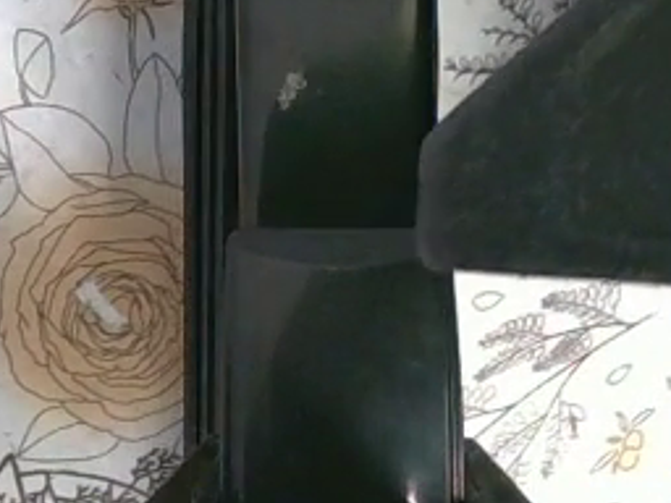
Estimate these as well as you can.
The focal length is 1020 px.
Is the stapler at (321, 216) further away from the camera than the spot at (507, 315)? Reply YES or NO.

NO

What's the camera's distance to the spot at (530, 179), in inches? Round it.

3

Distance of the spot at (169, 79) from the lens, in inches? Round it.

7

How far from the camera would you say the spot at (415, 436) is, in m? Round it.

0.11

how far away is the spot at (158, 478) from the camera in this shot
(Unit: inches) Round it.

7

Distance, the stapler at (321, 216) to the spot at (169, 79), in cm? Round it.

6

